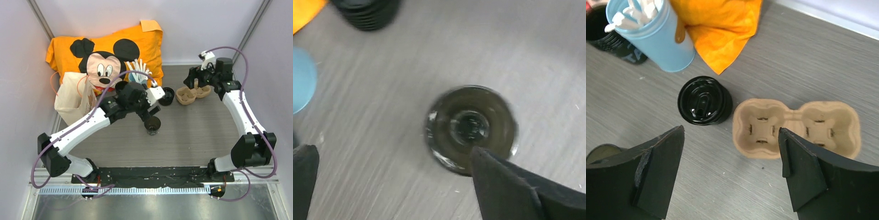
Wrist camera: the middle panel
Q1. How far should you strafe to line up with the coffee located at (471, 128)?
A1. right by 9.5 cm

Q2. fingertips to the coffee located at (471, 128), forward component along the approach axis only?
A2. approximately 13.4 cm

